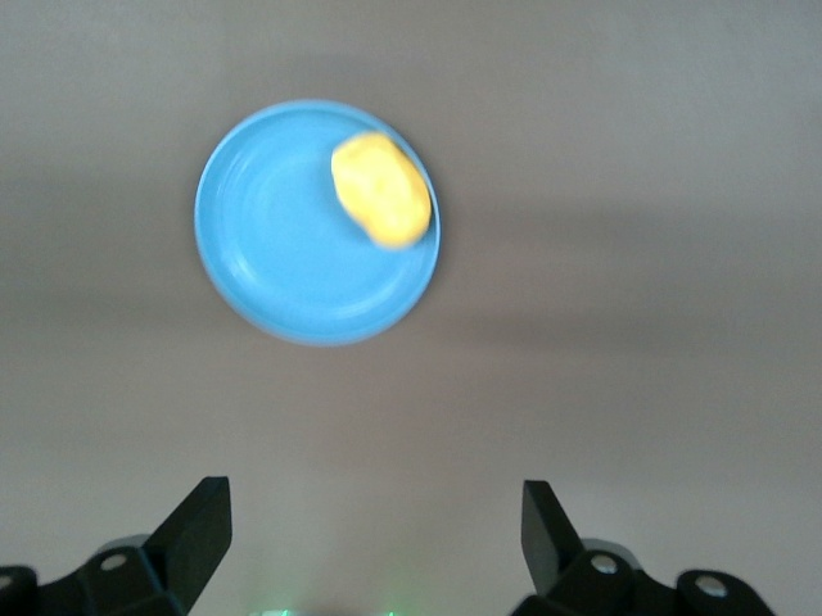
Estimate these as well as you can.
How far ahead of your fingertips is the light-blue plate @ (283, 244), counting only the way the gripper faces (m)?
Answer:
0.28m.
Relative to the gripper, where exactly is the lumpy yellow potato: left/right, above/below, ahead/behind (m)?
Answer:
0.01m to the left; 0.12m up; 0.22m forward.
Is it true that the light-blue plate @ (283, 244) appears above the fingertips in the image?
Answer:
Yes.
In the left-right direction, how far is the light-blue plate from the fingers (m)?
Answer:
0.10m to the left.
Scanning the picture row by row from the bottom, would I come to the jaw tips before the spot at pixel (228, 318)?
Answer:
Yes.
